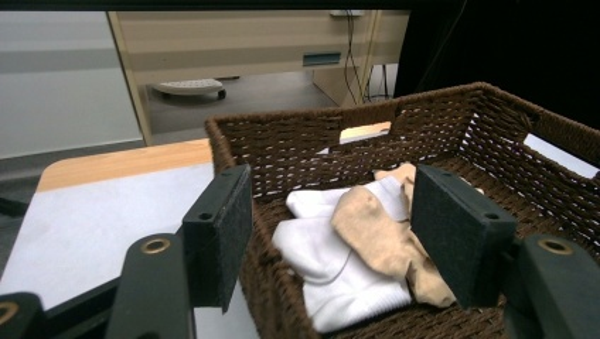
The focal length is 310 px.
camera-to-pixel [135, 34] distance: 1233 mm
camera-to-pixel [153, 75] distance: 1348 mm
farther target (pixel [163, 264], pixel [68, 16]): pixel [68, 16]
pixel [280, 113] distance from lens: 321 mm
